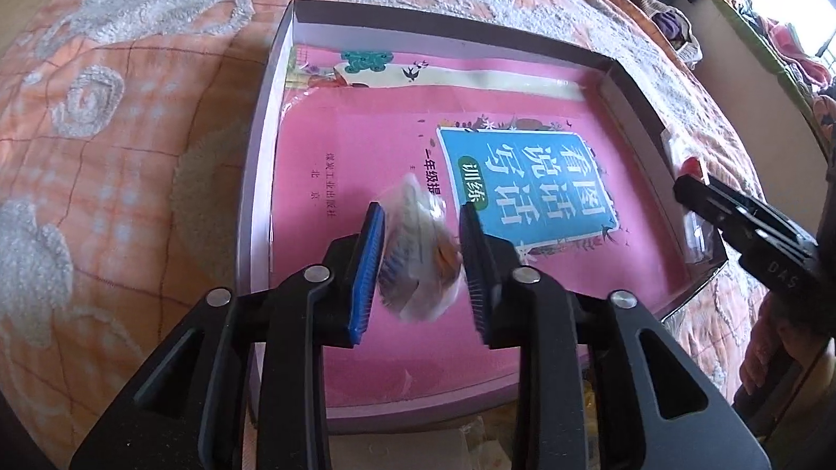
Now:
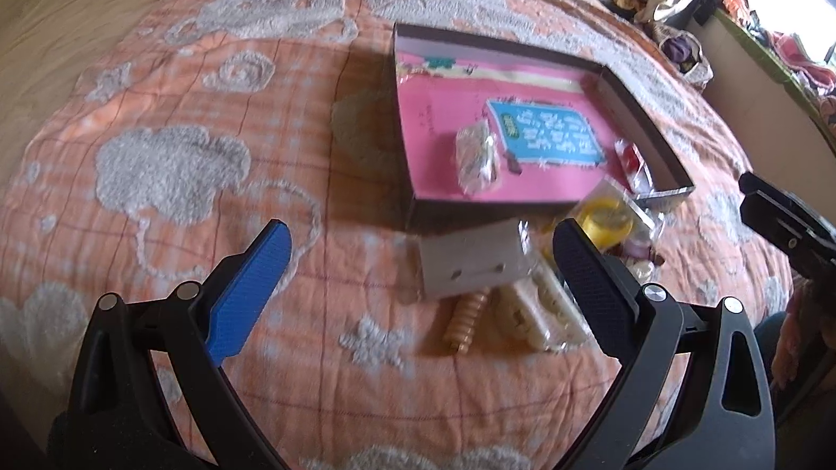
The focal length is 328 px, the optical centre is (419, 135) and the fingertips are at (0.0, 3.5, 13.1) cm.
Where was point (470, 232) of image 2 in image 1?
[381, 435]
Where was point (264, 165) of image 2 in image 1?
[84, 278]
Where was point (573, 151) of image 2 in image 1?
[573, 217]
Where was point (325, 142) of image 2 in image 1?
[161, 234]
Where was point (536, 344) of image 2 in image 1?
out of view
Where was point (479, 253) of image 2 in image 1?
out of view
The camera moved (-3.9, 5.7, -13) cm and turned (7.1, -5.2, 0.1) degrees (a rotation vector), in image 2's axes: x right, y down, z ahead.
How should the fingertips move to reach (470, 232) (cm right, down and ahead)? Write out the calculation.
Same point in image 1: (381, 435)
Lens distortion: too large to triangulate
Estimated depth ≈ 19.6 cm
Right of the camera ≈ 3.2 cm
Down from the camera ≈ 6.0 cm
Offset = (right, down, depth) - fingertips = (3.2, 6.0, 19.6) - (0.0, 3.5, 13.1) = (3.2, 2.5, 6.5) cm
Would closing now pinch that exact spot? no
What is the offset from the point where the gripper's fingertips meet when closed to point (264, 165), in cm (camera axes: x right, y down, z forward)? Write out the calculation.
Same point in image 1: (84, 278)
Lens distortion: too large to triangulate
Estimated depth ≈ 21.6 cm
Right of the camera ≈ -11.2 cm
Down from the camera ≈ 2.2 cm
Offset = (right, down, depth) - fingertips = (-11.2, 2.2, 21.6) - (0.0, 3.5, 13.1) = (-11.2, -1.3, 8.5) cm
Would closing now pinch that exact spot? no
